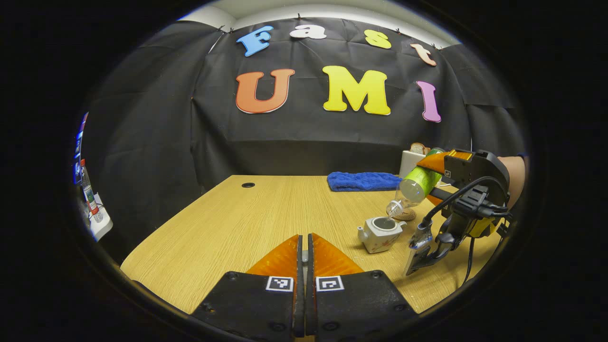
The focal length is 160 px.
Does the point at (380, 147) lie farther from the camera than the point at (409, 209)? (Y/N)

Y

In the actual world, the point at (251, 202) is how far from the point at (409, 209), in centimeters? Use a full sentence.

A string stretched from the point at (251, 202) to the point at (409, 209) would measure 47.5 cm.

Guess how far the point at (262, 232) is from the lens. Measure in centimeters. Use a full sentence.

Along the camera's viewing axis, the point at (262, 232) is 29.0 cm out.

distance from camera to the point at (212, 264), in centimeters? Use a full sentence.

The depth of the point at (212, 264) is 17.7 cm.

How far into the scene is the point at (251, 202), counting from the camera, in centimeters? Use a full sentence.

Along the camera's viewing axis, the point at (251, 202) is 43.7 cm out.

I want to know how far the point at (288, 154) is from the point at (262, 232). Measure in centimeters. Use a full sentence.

The 3D distance between the point at (288, 154) and the point at (262, 232) comes to 46.3 cm.

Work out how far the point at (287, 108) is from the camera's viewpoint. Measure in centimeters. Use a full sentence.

The distance from the camera to the point at (287, 108) is 64.3 cm.

